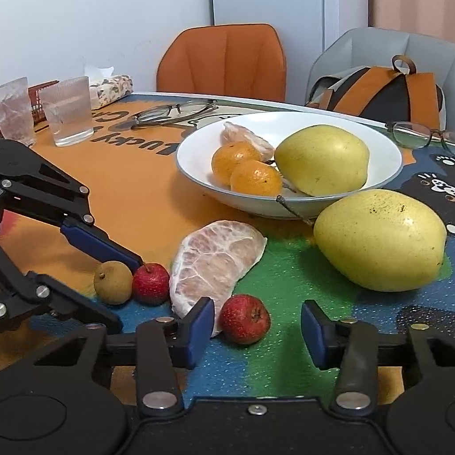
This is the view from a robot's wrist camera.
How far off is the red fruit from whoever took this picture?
158 mm

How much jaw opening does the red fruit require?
25 mm

